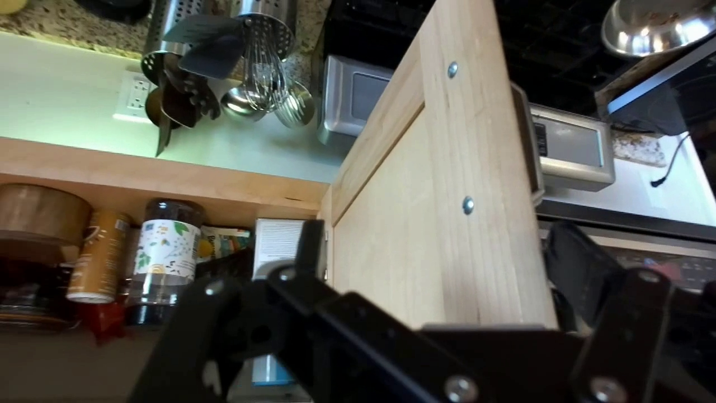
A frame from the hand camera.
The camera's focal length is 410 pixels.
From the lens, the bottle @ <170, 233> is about 47.6 centimeters away.
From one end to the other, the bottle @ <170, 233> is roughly 14.3 centimeters.
